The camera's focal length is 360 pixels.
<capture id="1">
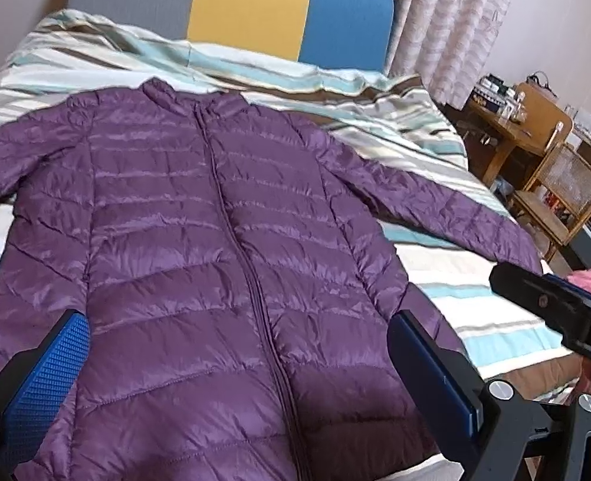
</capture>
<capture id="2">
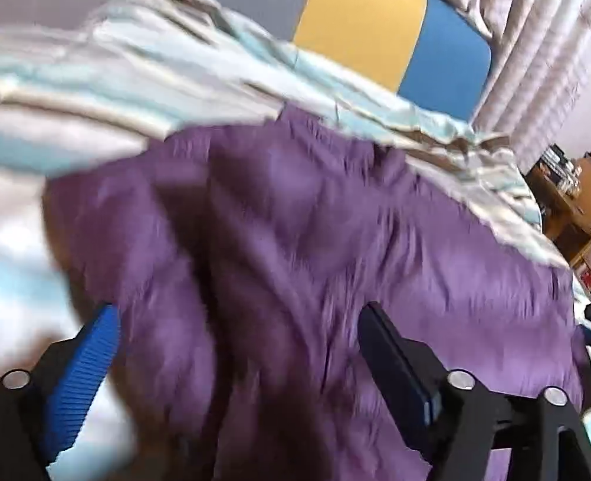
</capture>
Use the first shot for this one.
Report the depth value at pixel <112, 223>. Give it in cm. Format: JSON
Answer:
{"estimate_cm": 31.1}
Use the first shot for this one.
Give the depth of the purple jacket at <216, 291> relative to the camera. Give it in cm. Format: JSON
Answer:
{"estimate_cm": 30.1}
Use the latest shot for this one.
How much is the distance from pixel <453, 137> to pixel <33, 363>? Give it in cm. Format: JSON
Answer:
{"estimate_cm": 124.0}
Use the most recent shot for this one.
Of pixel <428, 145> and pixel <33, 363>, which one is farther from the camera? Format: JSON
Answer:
{"estimate": "pixel <428, 145>"}
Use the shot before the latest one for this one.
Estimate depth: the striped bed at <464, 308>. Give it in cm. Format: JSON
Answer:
{"estimate_cm": 45.0}
